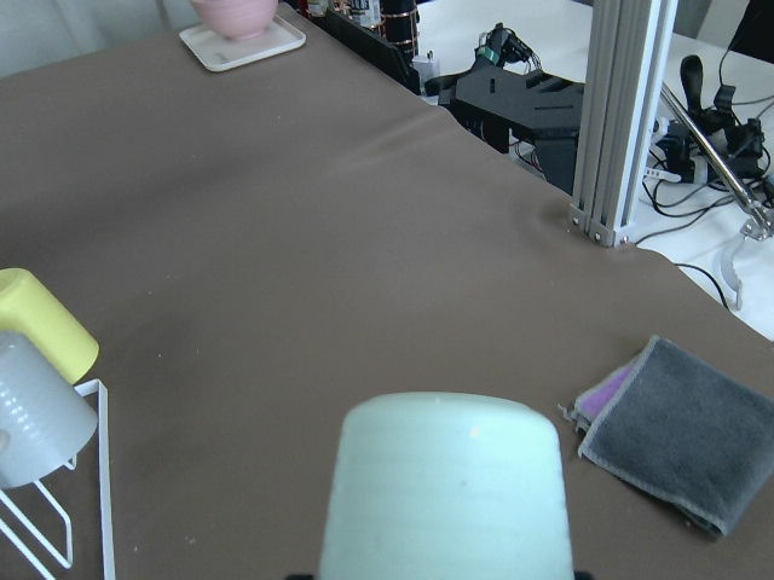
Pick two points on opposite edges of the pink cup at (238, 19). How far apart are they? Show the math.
Real span ≈ 14.8 cm
Endpoints: (201, 19), (271, 19)
Span in pixels = 271 − 201 = 70 px
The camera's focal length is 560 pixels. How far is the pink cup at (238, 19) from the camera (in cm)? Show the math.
Depth = focal length × real span / span in pixels = 560 × 14.8 / 70 = 118.4 cm
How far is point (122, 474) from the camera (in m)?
0.462
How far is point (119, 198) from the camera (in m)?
0.801
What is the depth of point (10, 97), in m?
1.184
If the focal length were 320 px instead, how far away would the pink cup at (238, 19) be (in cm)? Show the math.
Depth = focal length × real span / span in pixels = 320 × 14.8 / 70 = 67.7 cm
